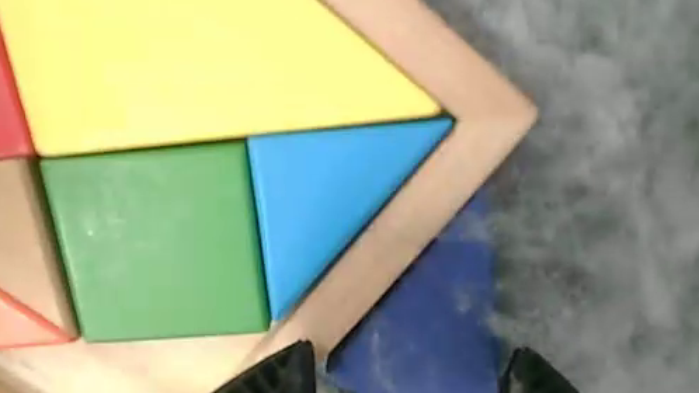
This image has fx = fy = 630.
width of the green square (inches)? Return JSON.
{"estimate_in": 1.4}

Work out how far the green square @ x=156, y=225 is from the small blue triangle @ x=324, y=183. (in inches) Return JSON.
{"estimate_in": 1.3}

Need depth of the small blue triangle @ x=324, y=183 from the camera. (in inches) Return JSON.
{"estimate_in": 4.5}

